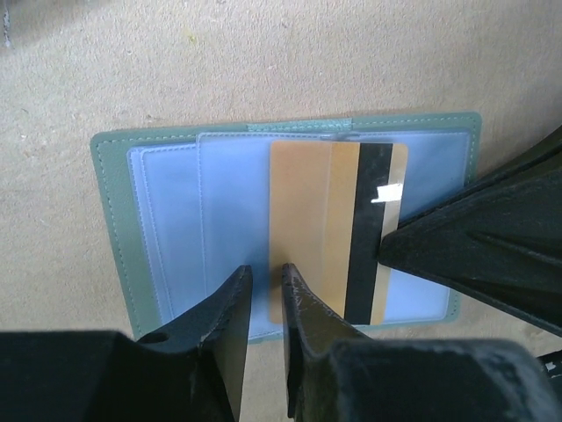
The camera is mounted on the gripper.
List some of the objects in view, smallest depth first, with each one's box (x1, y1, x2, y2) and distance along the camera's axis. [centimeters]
1. blue and green wallet: [91, 113, 481, 341], 14.4 cm
2. tan card with black stripe: [270, 141, 407, 324], 14.7 cm

